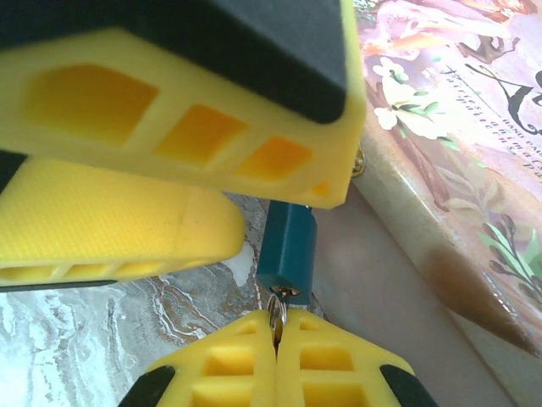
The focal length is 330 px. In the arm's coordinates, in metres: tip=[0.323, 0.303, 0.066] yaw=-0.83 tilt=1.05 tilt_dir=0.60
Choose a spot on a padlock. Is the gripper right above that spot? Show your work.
Padlock: at (287, 246)
Going straight down, the gripper lands at: (275, 329)
Error right in the image ≈ -0.002 m
Error up in the image ≈ 0.015 m
Image right, in the arm's axes = (cos(yaw), sin(yaw)) = (cos(-0.83), sin(-0.83)) = (0.675, -0.738)
Image up, in the arm's axes = (-sin(yaw), cos(yaw)) = (0.738, 0.675)
Move = error right × image right + error up × image up = -0.002 × (0.675, -0.738) + 0.015 × (0.738, 0.675) = (0.010, 0.012) m
Goal = tip + move = (0.323, 0.303) + (0.010, 0.012) = (0.333, 0.315) m
Distance to move = √(0.010² + 0.012²) = 0.016 m
Lined up (within 0.02 m)? 0.016 < 0.02, so yes
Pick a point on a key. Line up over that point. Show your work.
Key: at (277, 313)
Going straight down, the gripper lands at: (275, 329)
Error right in the image ≈ -0.002 m
Error up in the image ≈ 0.003 m
Image right, in the arm's axes = (cos(yaw), sin(yaw)) = (cos(-0.83), sin(-0.83)) = (0.675, -0.738)
Image up, in the arm's axes = (-sin(yaw), cos(yaw)) = (0.738, 0.675)
Move = error right × image right + error up × image up = -0.002 × (0.675, -0.738) + 0.003 × (0.738, 0.675) = (0.001, 0.004) m
Goal = tip + move = (0.323, 0.303) + (0.001, 0.004) = (0.324, 0.307) m
Distance to move = √(0.001² + 0.004²) = 0.004 m
Lined up before moving (within 0.02 m)? 0.004 < 0.02, so yes
